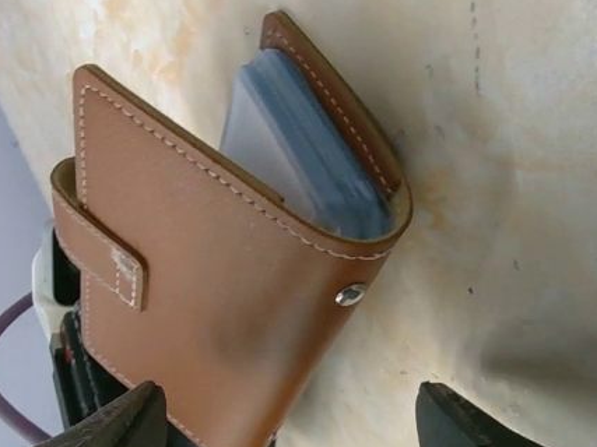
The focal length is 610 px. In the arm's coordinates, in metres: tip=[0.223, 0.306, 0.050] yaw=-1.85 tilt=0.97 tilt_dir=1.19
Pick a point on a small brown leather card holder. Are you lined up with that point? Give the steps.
Small brown leather card holder: pixel (221, 284)
Where the gripper would land, going straight down: (409, 329)
Gap right in the picture ≈ -0.019 m
Gap up in the picture ≈ 0.026 m
Picture right, in the arm's axes = (cos(yaw), sin(yaw)) = (cos(-1.85), sin(-1.85)) = (-0.276, -0.961)
Picture up, in the arm's axes = (-sin(yaw), cos(yaw)) = (0.961, -0.276)
Move = gap right · picture right + gap up · picture up = -0.019 · (-0.276, -0.961) + 0.026 · (0.961, -0.276) = (0.030, 0.011) m
New position = tip + move = (0.223, 0.306) + (0.030, 0.011) = (0.253, 0.317) m
Length of the move = √(0.030² + 0.011²) = 0.032 m
Lined up (within 0.02 m)? 0.032 ≥ 0.02, so no
